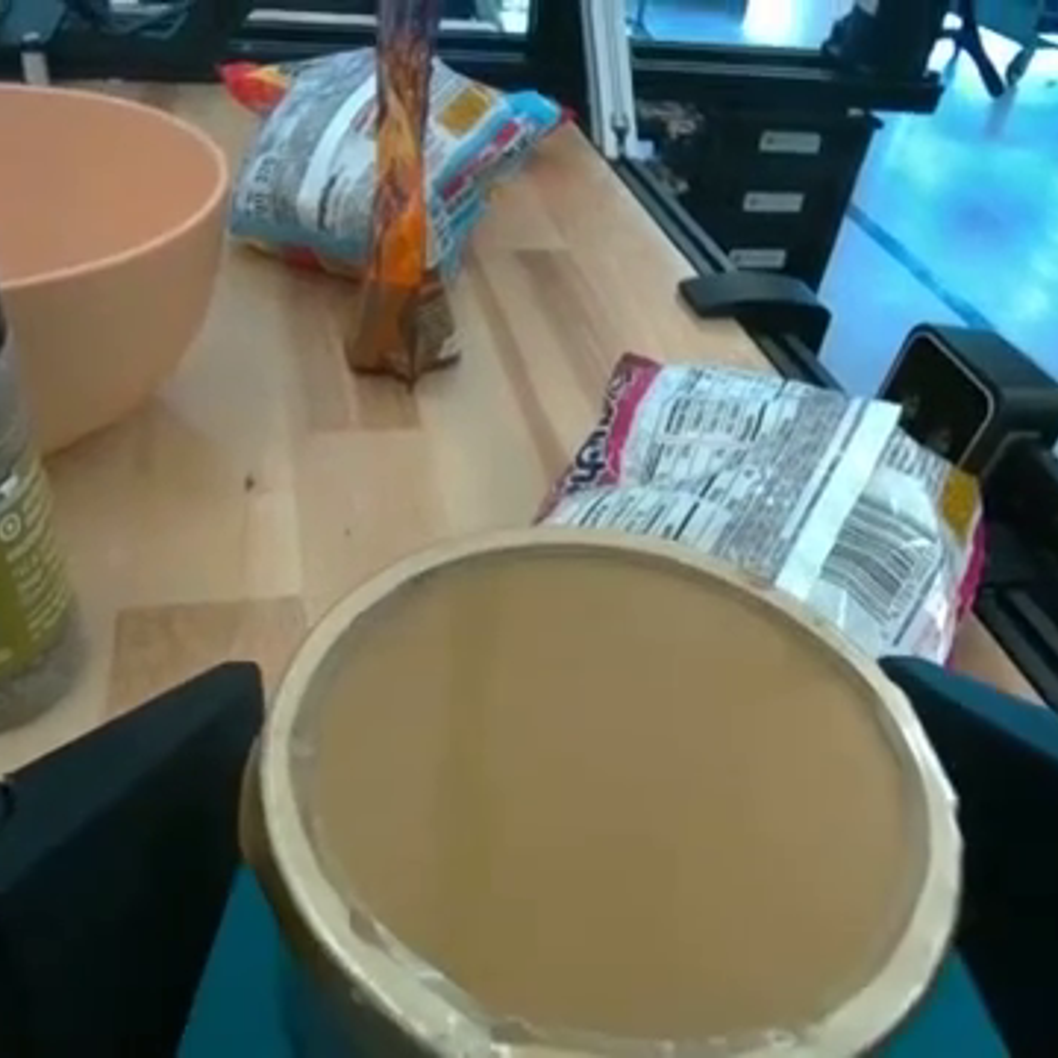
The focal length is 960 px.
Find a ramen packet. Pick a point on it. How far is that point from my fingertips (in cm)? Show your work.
Where the fingertips would meet: at (585, 706), depth ~ 11.0 cm
Ramen packet: at (762, 468), depth ~ 22.8 cm
Ahead = object depth - fingertip depth = 22.8 - 11.0 = 11.8 cm
Right of the fingertips ~ 5.3 cm
Down from the fingertips ~ -3.6 cm
Straight-line distance = sqrt(ahead**2 + right**2 + down**2) = sqrt(11.8**2 + 5.3**2 + (-3.6)**2) = 13.4 cm
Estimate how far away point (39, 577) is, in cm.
19.7
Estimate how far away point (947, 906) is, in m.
0.07
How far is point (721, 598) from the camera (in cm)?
9.6
